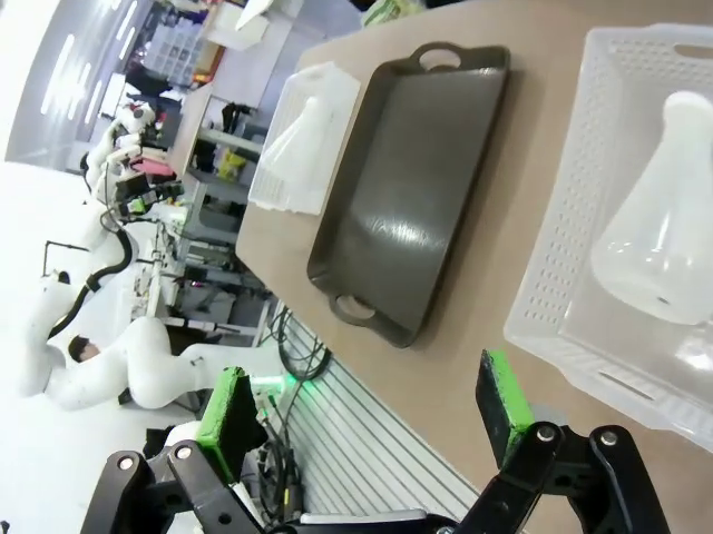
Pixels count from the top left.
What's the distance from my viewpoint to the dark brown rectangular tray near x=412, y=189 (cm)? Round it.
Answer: 54 cm from the camera.
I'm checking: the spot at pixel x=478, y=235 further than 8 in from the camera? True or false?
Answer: True
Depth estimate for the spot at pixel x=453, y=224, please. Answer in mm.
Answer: Maybe 428 mm.
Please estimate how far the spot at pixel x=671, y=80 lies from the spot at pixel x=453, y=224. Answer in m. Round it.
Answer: Estimated: 0.28 m.
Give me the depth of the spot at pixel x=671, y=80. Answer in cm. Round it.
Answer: Depth: 26 cm.
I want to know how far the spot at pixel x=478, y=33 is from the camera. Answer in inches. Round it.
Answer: I'd say 19 in.
